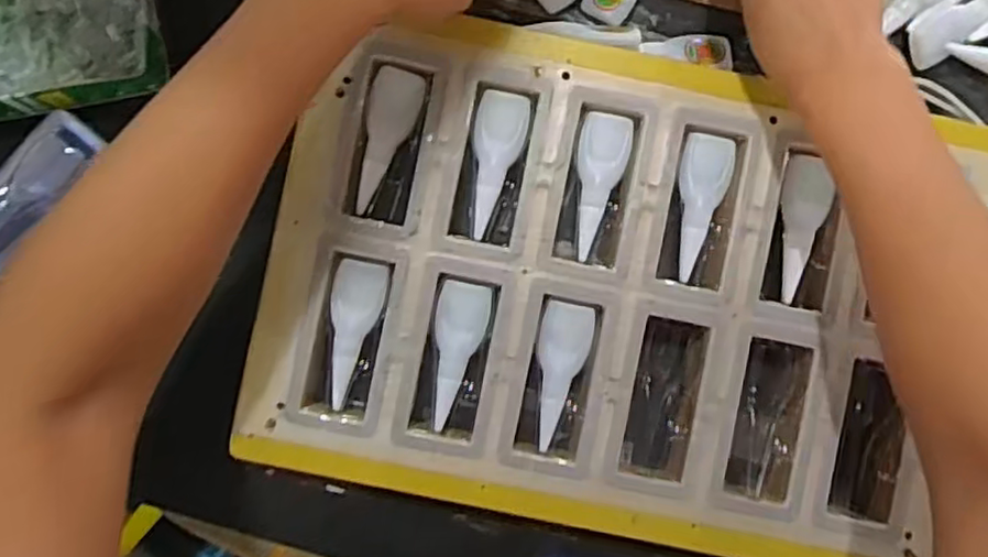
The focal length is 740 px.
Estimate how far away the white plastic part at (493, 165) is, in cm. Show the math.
Edge pixels: (507, 91), (480, 240)
Real size ≈ 8.9 cm
Apparent size = sqrt((507 - 480)^2 + (240 - 91)^2) = 151 px
Distance from the camera = focal length * real size / apparent size = 740 * 8.9 / 151 = 43.6 cm
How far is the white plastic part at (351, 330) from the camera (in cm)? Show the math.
Edge pixels: (366, 260), (333, 409)
Real size ≈ 8.9 cm
Apparent size = sqrt((366 - 333)^2 + (409 - 260)^2) = 153 px
Distance from the camera = focal length * real size / apparent size = 740 * 8.9 / 153 = 43.0 cm
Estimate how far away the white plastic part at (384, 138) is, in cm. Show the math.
Edge pixels: (404, 69), (359, 215)
Real size ≈ 8.9 cm
Apparent size = sqrt((404 - 359)^2 + (215 - 69)^2) = 153 px
Distance from the camera = focal length * real size / apparent size = 740 * 8.9 / 153 = 43.0 cm
